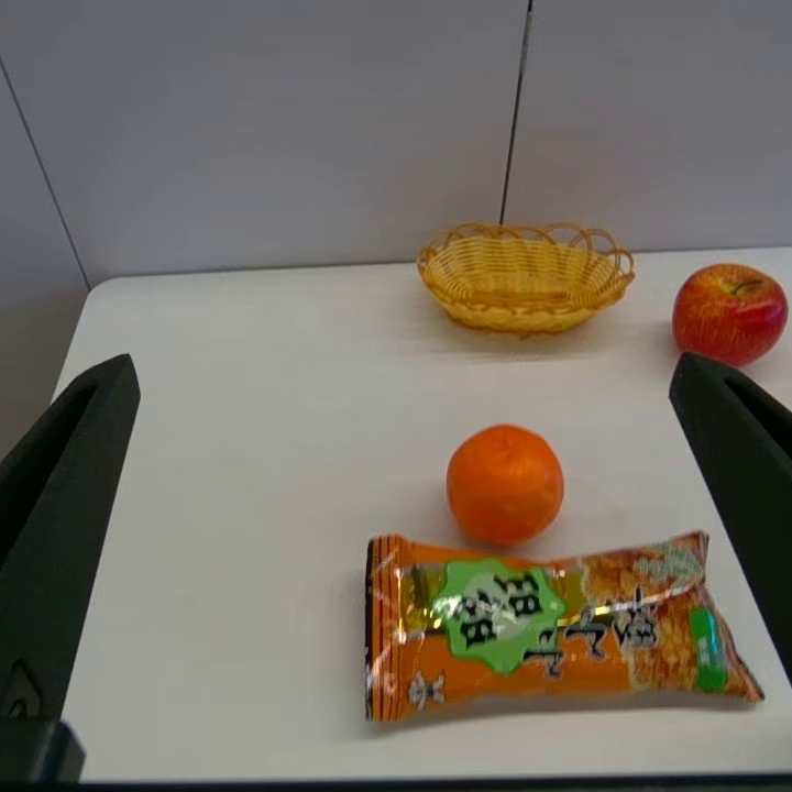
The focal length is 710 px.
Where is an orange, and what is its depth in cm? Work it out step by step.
Position in the image: (505, 469)
Edge pixels: (451, 511), (557, 458)
Size in pixels = √((557 - 451)² + (511 - 458)²) = 119 px
Real size ≈ 7.4 cm
Depth = focal length × real size / size in pixels = 710 × 7.4 / 119 = 44.2 cm
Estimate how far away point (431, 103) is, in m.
0.58
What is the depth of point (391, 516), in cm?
50.1
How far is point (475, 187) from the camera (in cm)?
64.5
